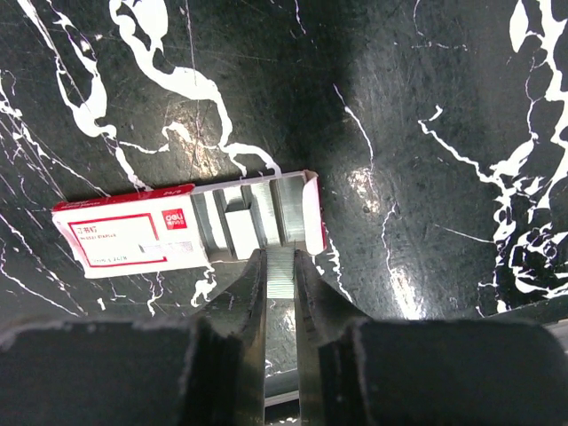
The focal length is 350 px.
**Question:** How far off is the point at [325, 274] from whoever took this picture (cm)? A rough figure will do. Digits only.
**Answer:** 18

**Question:** What's the depth to the point at [474, 43] (cm)? A rough figure will do. Digits only.
**Answer:** 13

**Question:** The point at [535, 55] and the point at [485, 243]: which of them is farther from the lens?
**Answer:** point at [485, 243]

**Question:** From this vantage point, how far off is the point at [506, 166] (cm)? A rough figure will do. Digits only.
**Answer:** 15

